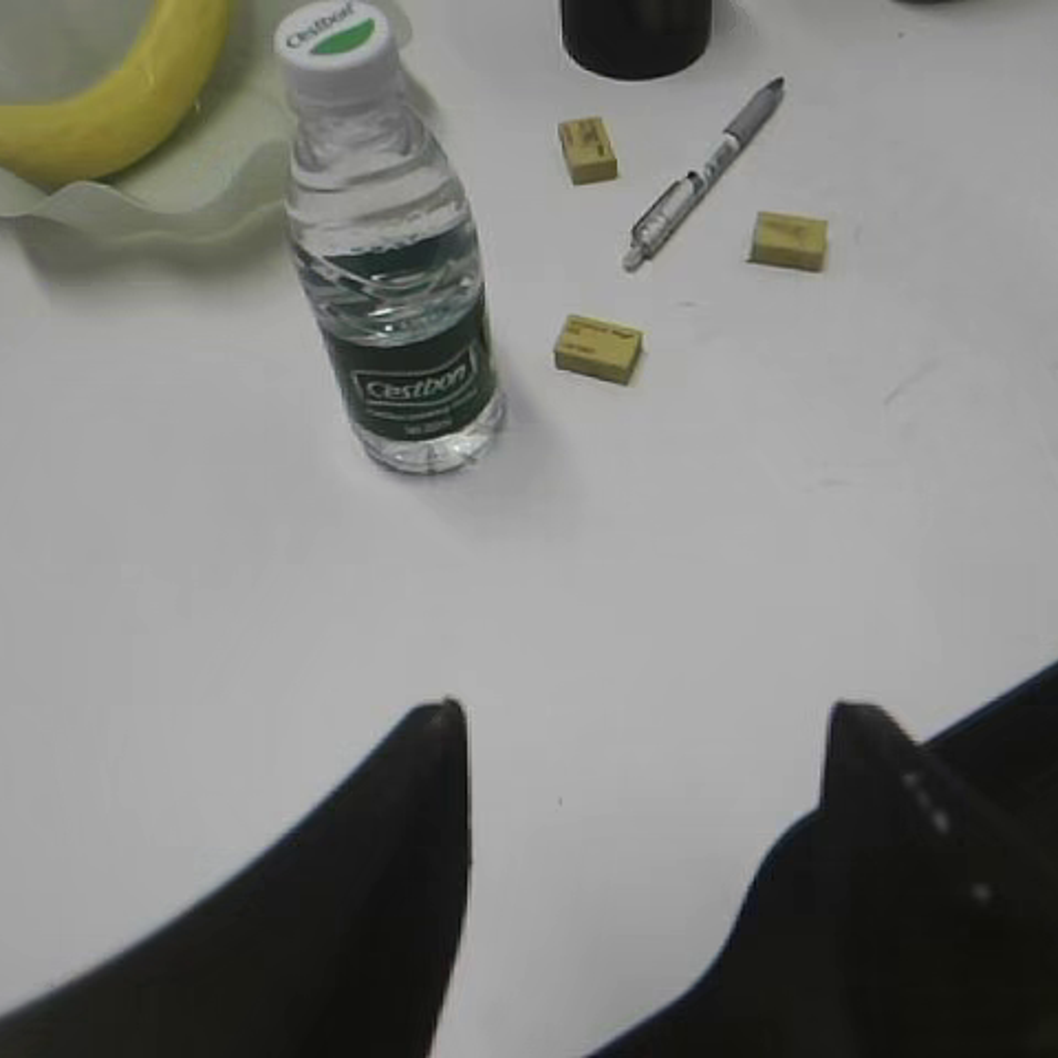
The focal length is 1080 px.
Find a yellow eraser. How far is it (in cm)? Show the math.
Pixel: (596, 347)
Endpoints: (560, 339), (635, 358)
Size in pixels = sqrt((635 - 560)**2 + (358 - 339)**2) = 77 px
True size ~ 3.2 cm
Distance from the camera = focal length * true size / size in pixels = 1080 * 3.2 / 77 = 44.9 cm
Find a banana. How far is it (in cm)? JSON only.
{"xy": [91, 133], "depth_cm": 48.4}
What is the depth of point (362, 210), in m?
0.317
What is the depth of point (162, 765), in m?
0.352
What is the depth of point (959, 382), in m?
0.438
